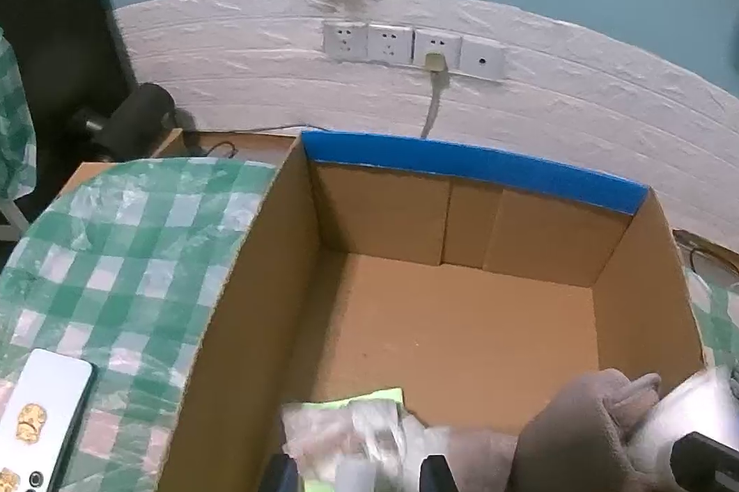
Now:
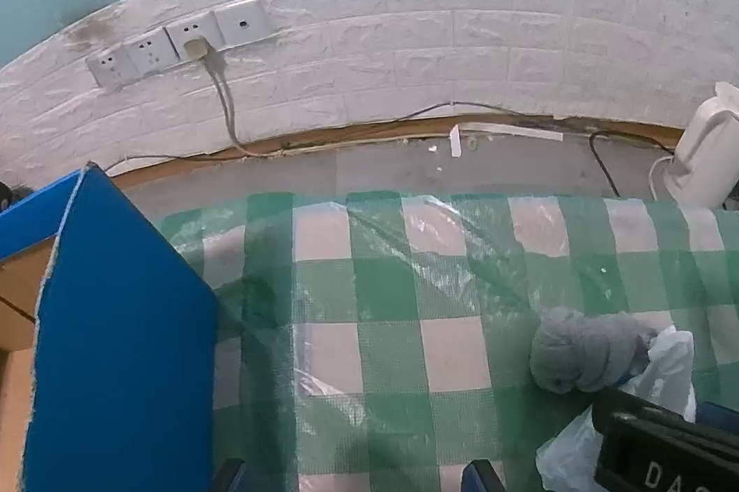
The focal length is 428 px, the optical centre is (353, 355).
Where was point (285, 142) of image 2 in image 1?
hidden
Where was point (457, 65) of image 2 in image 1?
[619, 161]
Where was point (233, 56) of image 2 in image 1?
[458, 81]
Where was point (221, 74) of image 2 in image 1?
[440, 91]
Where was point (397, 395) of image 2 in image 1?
hidden
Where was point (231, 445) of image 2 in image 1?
hidden
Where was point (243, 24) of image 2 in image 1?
[482, 61]
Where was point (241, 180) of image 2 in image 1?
hidden
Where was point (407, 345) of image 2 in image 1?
hidden
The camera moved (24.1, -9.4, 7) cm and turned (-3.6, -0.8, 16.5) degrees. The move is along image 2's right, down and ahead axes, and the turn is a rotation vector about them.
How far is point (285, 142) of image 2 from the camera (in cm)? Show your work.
In image 1: hidden, so can't triangulate
Depth by eye ≈ 75.7 cm
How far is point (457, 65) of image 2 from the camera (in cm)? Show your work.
In image 1: (619, 161)
Lens distortion: too large to triangulate
Depth by eye ≈ 59.0 cm
